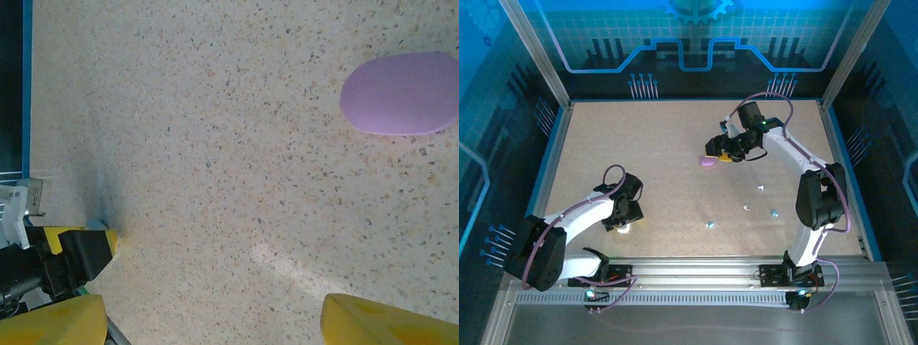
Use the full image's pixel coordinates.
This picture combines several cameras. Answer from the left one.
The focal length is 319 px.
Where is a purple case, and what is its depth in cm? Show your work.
Position in the image: (405, 94)
Edges: (402, 54), (406, 135)
Size in pixels = √((406 − 402)² + (135 − 54)²) = 81 px
True size ≈ 4.1 cm
Distance = focal length × true size / size in pixels = 319 × 4.1 / 81 = 16.1 cm
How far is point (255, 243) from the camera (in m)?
0.267
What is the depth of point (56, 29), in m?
0.475
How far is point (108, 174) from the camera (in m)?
0.419
